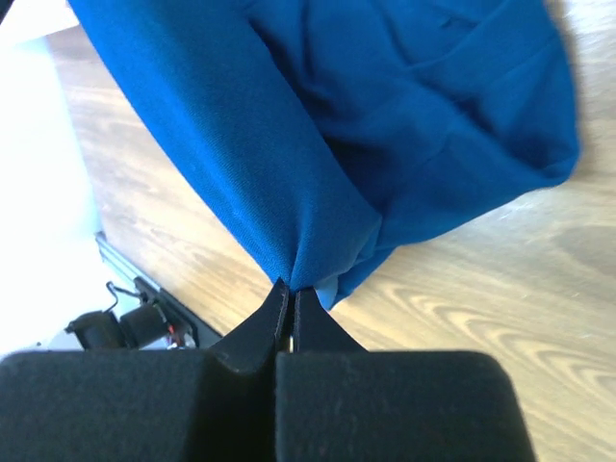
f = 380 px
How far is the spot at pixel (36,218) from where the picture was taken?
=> ~71.0 cm
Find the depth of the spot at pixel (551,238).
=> ~17.8 cm
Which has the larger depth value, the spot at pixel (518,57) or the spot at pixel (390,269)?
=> the spot at pixel (390,269)
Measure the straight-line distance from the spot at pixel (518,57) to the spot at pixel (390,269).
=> ~14.4 cm
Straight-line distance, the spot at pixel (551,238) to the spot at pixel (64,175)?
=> ~80.8 cm
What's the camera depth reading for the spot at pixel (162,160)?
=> ~44.2 cm
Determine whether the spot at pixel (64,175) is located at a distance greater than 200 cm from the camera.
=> no
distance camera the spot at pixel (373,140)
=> ~20.8 cm
